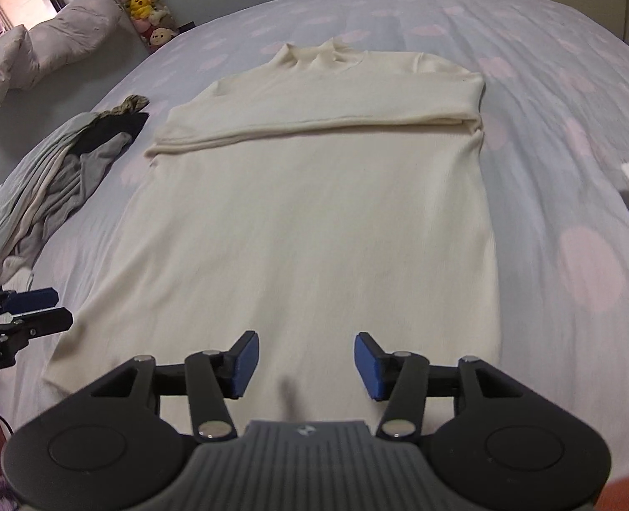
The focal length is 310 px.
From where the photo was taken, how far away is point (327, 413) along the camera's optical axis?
169 mm

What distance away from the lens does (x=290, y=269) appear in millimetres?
227

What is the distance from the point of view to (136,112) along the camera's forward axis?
1.580 ft

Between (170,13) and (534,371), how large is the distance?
98.10 inches

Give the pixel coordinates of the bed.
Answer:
[564,108]

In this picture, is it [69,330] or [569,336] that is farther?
[69,330]

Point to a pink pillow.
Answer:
(49, 38)

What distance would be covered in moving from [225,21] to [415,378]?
121.0 centimetres

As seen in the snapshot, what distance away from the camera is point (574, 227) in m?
0.19

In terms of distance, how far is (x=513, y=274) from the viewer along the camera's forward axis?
7.33 inches

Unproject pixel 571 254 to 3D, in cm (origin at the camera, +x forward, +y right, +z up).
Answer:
(17.9, 19.6, 0.2)

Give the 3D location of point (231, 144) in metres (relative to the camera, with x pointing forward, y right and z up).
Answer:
(0.339, -0.096, 0.130)

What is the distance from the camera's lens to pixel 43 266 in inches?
13.39

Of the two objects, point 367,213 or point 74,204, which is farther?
point 74,204

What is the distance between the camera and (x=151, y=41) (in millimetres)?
1554

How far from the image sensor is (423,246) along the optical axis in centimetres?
21.1

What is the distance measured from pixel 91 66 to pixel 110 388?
2112 millimetres

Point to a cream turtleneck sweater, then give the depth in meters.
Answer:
(313,216), 0.248 meters

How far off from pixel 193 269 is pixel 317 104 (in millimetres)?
235

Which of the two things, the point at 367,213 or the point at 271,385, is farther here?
the point at 367,213
